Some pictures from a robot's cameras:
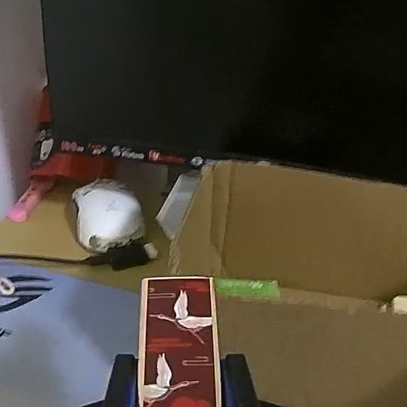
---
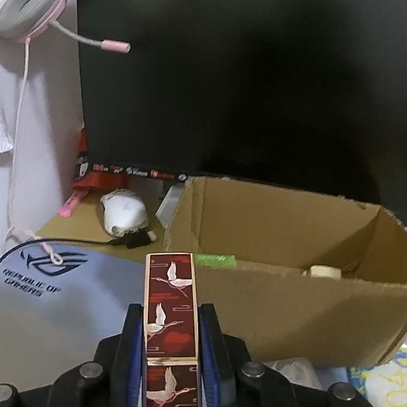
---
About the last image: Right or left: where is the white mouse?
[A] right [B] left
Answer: B
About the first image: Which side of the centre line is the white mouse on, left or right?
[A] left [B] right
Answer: A
